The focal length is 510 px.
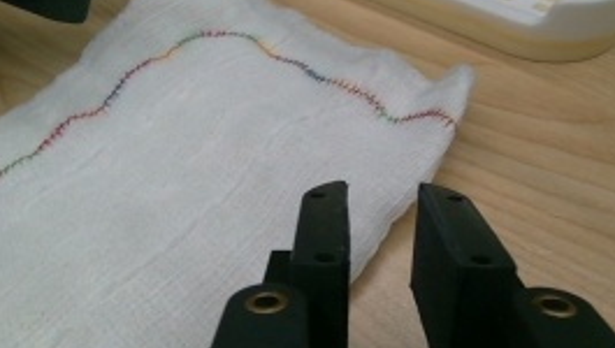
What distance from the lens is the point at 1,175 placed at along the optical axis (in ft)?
0.557

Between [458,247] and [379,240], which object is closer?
[458,247]

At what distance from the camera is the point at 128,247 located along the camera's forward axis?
0.148 m

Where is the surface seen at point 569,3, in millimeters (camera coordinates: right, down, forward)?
(94, -61, 179)

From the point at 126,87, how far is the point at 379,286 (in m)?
0.120

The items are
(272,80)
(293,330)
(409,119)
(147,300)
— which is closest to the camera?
(293,330)

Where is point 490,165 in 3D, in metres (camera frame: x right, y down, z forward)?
(0.061, -0.003, 0.163)

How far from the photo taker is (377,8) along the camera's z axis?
232 mm

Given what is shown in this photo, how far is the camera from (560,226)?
145mm

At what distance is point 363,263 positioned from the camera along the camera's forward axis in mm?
141

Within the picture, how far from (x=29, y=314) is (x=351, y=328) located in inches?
3.38

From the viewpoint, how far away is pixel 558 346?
5.7cm

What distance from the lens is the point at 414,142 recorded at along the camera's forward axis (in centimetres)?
16.0

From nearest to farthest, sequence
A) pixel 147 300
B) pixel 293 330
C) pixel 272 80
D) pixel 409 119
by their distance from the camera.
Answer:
pixel 293 330
pixel 147 300
pixel 409 119
pixel 272 80

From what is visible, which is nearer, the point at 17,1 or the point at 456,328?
the point at 456,328

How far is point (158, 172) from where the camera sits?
16.6 centimetres

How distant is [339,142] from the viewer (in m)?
0.167

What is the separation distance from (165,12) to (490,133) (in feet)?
0.455

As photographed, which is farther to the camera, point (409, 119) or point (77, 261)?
point (409, 119)

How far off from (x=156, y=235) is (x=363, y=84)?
8.8 cm

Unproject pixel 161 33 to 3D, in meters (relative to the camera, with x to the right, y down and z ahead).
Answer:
(-0.058, -0.056, 0.209)

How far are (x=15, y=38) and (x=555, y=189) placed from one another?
227 mm
